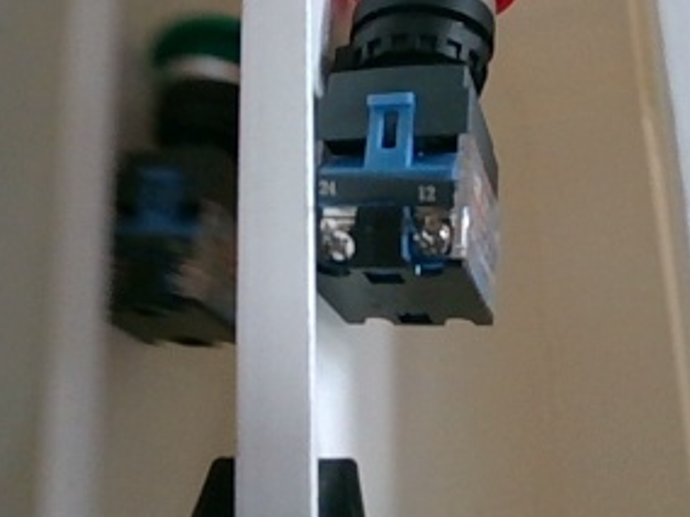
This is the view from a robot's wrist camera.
**Question:** Locate a green-capped button and estimate the distance from the camera (inches).
**Answer:** x=178, y=183, 8 inches

